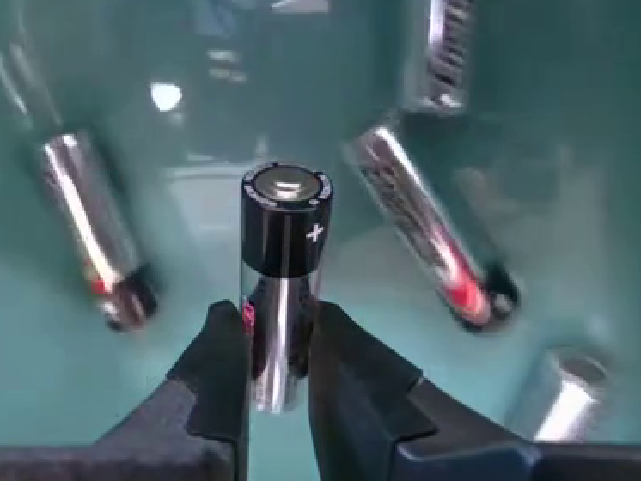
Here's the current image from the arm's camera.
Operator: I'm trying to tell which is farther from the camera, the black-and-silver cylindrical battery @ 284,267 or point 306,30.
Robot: Between the black-and-silver cylindrical battery @ 284,267 and point 306,30, the greater distance from the camera belongs to point 306,30.
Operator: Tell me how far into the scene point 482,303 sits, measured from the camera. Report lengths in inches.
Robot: Measured from the camera, point 482,303 is 5.2 inches away.
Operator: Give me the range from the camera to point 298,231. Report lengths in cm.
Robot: Point 298,231 sits 8.5 centimeters from the camera.
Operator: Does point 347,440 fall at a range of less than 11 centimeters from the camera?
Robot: yes
